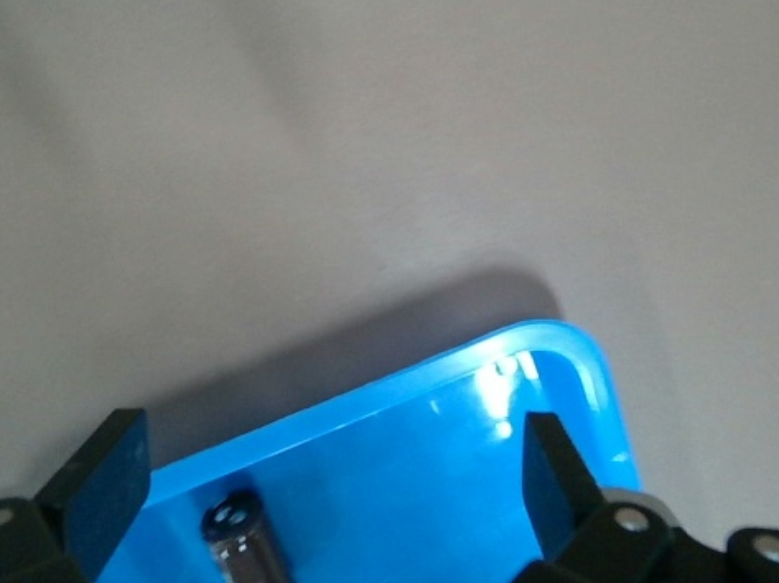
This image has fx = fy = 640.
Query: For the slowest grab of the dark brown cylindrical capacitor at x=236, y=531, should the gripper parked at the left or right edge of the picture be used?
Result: Right.
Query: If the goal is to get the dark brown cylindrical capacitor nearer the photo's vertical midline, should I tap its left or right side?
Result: Left.
